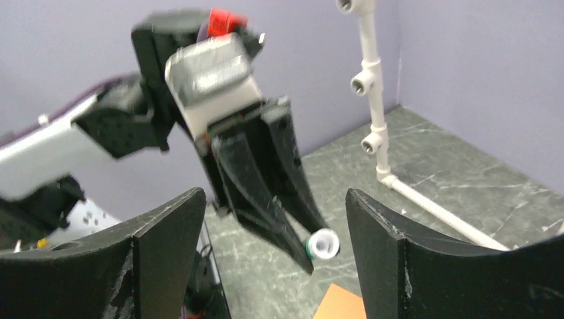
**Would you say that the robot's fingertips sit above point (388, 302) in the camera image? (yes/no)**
Yes.

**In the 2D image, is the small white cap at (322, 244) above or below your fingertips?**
The small white cap at (322, 244) appears below the fingertips in the 2D image.

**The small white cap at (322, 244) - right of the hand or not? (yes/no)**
yes

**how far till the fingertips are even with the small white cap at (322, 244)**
The remaining forward travel before the fingers are even with the small white cap at (322, 244) is 6 mm.

